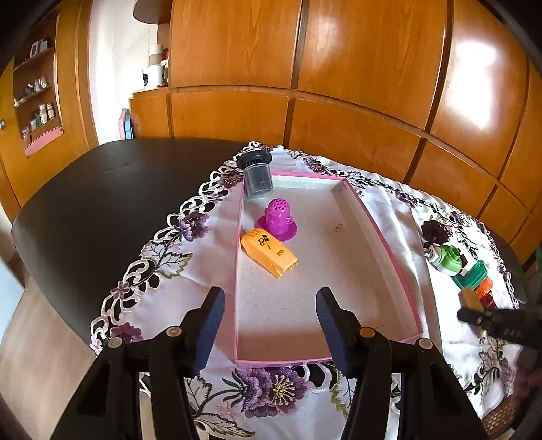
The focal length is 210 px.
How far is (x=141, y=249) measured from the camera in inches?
9.66

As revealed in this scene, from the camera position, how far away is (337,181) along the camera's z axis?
365 millimetres

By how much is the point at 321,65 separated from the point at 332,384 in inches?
23.82

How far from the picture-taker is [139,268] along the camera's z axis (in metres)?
0.224

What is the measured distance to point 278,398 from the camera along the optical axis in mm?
142

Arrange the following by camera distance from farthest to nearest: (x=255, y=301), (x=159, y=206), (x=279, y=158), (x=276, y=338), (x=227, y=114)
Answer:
(x=227, y=114) > (x=279, y=158) > (x=159, y=206) > (x=255, y=301) > (x=276, y=338)

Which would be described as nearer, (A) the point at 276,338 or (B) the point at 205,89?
(A) the point at 276,338

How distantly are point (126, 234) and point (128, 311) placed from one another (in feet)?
0.443

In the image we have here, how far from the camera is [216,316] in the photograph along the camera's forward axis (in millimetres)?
98

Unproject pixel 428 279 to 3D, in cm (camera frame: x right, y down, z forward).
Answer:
(25.0, 6.7, 25.2)

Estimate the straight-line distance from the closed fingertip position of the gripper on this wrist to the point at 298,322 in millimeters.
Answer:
87

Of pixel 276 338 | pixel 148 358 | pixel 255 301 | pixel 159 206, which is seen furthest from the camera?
pixel 159 206

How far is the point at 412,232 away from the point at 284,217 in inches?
10.33

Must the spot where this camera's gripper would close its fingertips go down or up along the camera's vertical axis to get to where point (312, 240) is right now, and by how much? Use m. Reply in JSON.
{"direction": "up", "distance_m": 0.030}

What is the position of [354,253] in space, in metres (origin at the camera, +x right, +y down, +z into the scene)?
(0.116, 0.023, 0.268)

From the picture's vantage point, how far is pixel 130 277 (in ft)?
0.697

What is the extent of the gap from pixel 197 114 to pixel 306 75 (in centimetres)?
33.9

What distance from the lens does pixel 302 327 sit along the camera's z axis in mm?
191

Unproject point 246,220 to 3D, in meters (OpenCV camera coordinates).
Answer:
(-0.032, -0.024, 0.295)

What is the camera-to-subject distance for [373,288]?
229mm

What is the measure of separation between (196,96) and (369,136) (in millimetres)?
508

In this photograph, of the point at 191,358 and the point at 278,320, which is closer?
the point at 191,358

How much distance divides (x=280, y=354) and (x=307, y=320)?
46mm

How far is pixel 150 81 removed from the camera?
20.44 inches

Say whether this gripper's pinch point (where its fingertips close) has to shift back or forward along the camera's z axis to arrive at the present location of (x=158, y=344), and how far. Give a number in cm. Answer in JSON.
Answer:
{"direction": "back", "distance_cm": 6.6}

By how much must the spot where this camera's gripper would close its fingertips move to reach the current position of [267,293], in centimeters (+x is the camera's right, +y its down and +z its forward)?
(-0.2, 2.5, 8.5)
